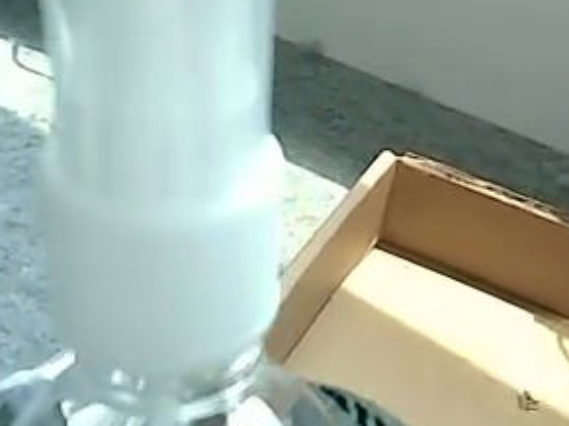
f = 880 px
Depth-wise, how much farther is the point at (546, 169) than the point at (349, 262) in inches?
~4.5 inches

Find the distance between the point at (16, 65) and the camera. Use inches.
~17.3 inches

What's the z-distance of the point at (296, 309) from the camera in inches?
~11.3 inches

